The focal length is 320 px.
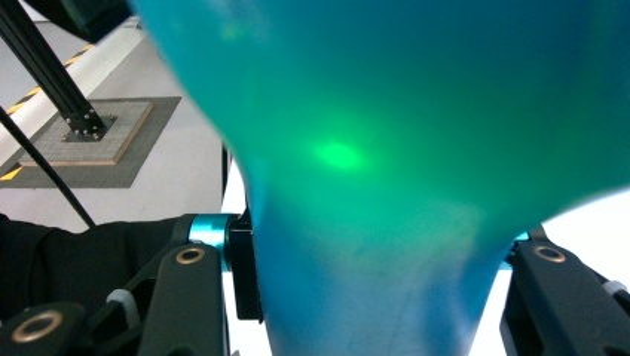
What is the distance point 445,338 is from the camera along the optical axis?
0.071 meters

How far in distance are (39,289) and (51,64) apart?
1.445 metres

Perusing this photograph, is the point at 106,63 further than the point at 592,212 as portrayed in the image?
Yes

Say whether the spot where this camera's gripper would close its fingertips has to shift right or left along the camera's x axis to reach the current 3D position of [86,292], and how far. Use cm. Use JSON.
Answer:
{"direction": "left", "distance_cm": 20.7}

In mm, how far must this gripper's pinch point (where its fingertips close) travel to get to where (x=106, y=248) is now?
300

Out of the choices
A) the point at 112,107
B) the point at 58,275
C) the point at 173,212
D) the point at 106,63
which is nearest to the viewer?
the point at 58,275

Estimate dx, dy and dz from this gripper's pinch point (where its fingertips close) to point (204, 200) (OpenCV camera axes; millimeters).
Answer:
(-414, 81, 1075)

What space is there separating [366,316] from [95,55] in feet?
8.791

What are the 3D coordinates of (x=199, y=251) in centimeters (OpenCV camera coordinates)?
(-2.6, 1.7, 7.3)

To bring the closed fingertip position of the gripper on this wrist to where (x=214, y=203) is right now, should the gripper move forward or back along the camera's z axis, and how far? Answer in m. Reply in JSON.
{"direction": "forward", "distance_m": 1.063}

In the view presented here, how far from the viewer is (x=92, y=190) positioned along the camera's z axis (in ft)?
4.171

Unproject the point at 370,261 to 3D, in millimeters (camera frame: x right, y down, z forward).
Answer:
(10, 15, 57)

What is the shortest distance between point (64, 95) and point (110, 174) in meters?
0.415

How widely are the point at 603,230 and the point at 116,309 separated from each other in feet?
0.997

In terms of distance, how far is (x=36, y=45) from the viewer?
49.22 inches

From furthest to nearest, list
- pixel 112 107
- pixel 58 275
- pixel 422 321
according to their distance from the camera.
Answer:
pixel 112 107 > pixel 58 275 > pixel 422 321

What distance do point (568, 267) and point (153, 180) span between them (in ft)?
4.612

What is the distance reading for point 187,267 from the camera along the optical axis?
0.220ft

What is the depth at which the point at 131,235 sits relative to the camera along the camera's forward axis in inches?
13.31

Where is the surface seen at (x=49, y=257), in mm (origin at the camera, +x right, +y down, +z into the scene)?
(-243, 74, 293)

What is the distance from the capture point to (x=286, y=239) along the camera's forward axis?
0.200 feet

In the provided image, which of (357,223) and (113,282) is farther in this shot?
(113,282)

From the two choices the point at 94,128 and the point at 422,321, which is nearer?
the point at 422,321

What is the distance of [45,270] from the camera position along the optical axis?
28.3 centimetres

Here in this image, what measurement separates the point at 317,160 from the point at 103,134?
68.95 inches

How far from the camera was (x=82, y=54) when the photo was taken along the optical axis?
2.161 metres

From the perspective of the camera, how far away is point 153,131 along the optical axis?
151.0cm
